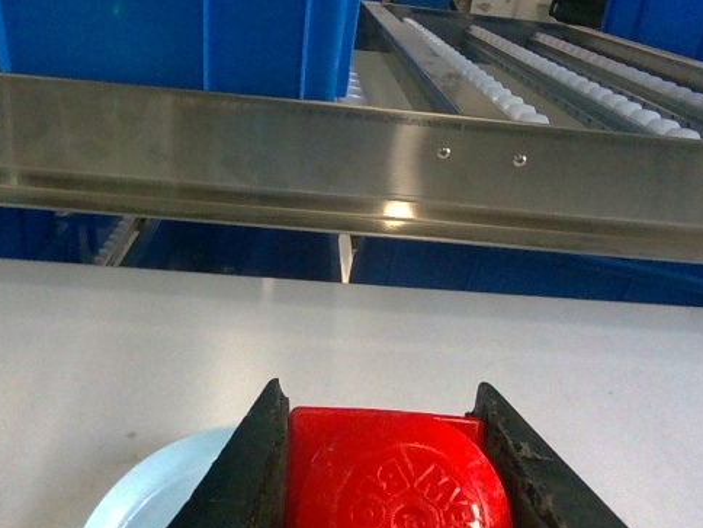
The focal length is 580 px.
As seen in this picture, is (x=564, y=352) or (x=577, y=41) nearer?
(x=564, y=352)

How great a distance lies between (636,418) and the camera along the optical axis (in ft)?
1.50

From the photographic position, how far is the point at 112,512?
313 mm

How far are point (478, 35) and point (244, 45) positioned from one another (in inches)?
34.65

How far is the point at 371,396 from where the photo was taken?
43.2cm

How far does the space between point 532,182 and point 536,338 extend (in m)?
0.15

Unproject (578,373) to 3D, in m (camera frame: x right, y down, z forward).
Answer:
(0.187, 0.090, 0.487)

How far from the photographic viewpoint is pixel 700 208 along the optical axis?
47.0 cm

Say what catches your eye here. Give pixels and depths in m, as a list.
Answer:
- red block [398,514]: 0.070 m
- pale-blue plate [145,515]: 0.326 m

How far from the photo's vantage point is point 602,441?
0.43m

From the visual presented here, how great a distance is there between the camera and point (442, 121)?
40.7 centimetres

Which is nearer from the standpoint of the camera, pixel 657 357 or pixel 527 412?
pixel 527 412

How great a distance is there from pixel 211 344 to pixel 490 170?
25.0 cm

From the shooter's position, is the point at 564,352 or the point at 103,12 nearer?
the point at 103,12

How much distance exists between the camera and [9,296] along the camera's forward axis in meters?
0.46

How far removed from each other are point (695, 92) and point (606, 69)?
0.483 ft

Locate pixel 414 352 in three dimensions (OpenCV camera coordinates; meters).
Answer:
(0.051, 0.072, 0.477)

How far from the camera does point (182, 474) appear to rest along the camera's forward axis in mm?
347
